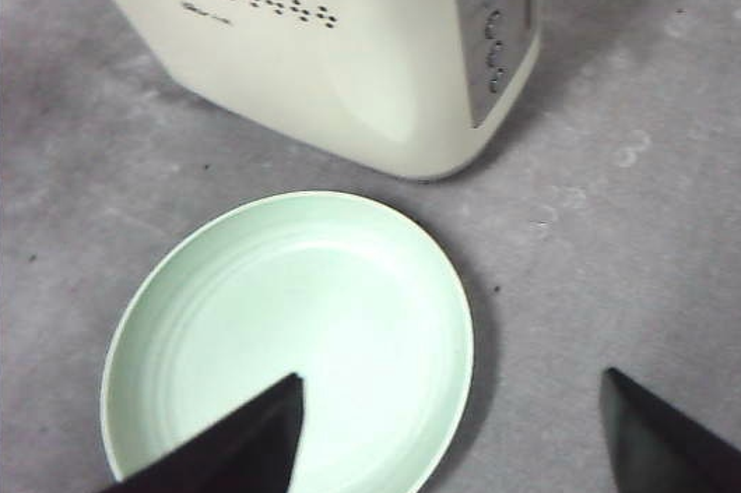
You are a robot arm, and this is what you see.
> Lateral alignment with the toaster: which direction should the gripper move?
left
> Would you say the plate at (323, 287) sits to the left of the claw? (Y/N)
Y
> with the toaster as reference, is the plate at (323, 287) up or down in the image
down
